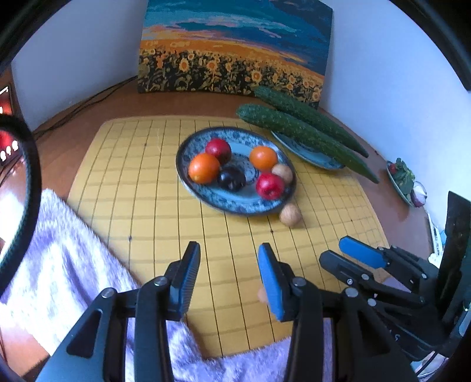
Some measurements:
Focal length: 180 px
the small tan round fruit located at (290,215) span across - 0.9 inches
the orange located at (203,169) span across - 1.2 inches
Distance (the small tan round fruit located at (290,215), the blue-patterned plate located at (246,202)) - 1.9 inches
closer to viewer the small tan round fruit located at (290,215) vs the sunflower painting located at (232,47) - The small tan round fruit
